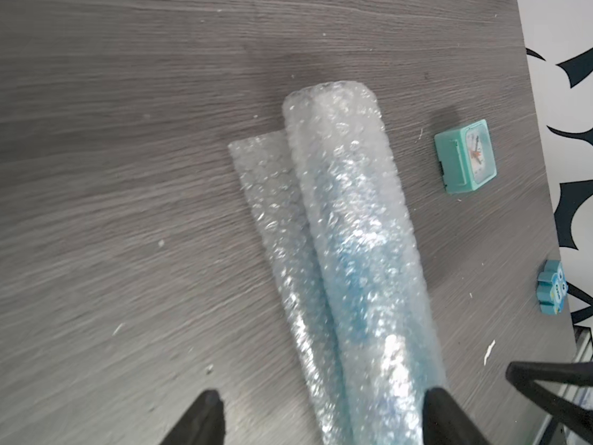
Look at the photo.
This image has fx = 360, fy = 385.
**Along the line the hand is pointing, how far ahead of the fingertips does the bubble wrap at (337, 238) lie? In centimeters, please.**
roughly 11.8 cm

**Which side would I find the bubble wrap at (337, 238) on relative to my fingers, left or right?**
right

